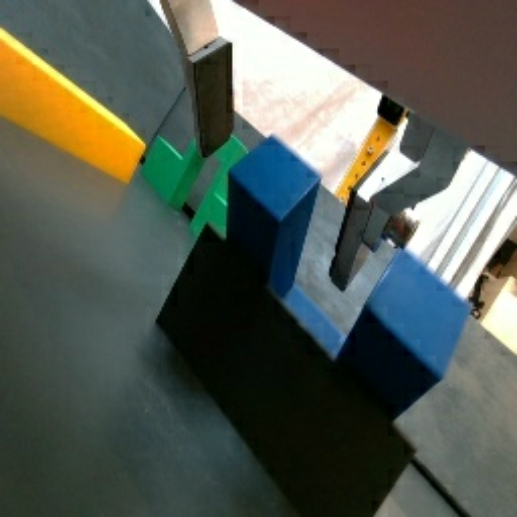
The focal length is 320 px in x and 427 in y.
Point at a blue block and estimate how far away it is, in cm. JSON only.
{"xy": [271, 190], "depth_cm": 13.2}
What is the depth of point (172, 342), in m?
0.16
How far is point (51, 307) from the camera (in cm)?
11.8
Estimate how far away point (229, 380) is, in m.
0.15
